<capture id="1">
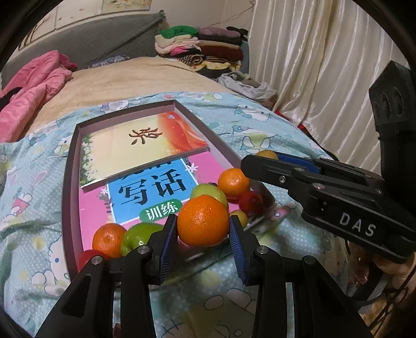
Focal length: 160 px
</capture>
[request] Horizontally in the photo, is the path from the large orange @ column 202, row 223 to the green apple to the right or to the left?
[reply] left
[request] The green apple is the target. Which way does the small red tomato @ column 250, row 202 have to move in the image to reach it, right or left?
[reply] left
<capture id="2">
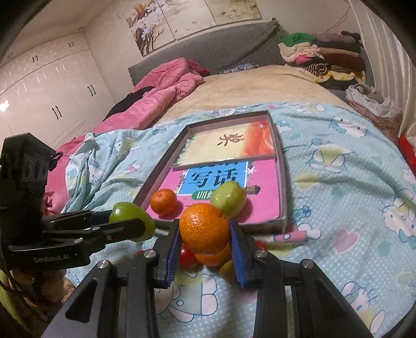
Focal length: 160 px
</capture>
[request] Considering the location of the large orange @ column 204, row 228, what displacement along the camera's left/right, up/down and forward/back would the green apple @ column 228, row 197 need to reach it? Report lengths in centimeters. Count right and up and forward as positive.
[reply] (-2.7, -1.1, -8.3)
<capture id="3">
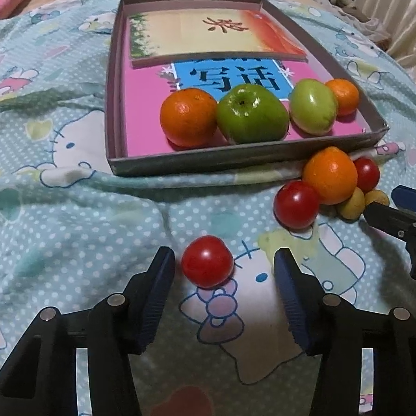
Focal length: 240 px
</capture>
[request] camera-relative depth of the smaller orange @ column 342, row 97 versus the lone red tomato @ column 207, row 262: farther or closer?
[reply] farther
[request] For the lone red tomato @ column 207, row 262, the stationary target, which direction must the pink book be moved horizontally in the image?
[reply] right
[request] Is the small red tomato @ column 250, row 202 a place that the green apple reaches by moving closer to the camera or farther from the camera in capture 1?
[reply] farther
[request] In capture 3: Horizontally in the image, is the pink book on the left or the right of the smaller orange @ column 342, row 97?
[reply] left
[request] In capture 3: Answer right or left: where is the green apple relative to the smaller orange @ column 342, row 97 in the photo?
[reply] left
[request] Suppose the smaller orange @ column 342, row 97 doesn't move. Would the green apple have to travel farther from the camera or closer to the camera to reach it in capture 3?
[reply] farther
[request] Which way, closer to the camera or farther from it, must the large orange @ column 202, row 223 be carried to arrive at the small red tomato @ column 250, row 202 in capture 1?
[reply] farther
